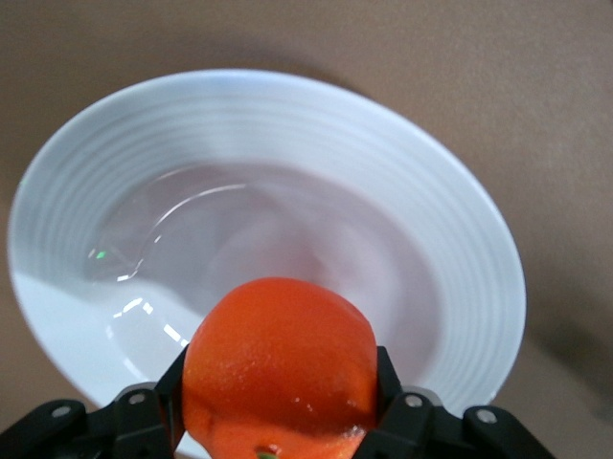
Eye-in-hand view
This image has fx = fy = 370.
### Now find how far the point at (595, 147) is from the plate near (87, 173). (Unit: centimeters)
about 19.6 cm

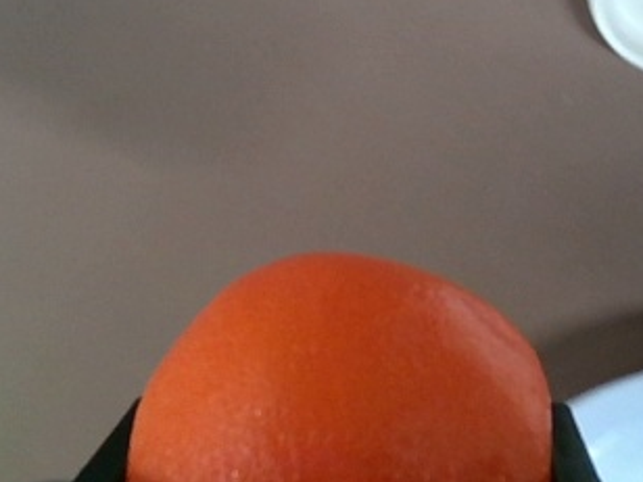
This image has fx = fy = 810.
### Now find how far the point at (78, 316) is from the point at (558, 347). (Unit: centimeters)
about 22.5 cm

